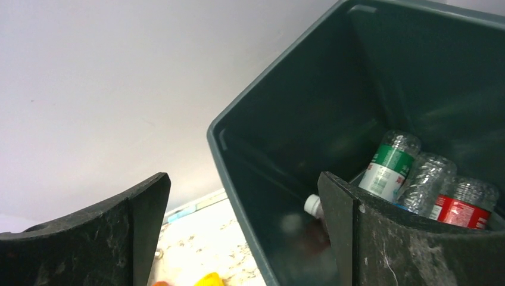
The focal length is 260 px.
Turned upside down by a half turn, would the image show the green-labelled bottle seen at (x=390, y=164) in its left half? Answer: Yes.
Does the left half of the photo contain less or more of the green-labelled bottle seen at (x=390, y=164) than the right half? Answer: Less.
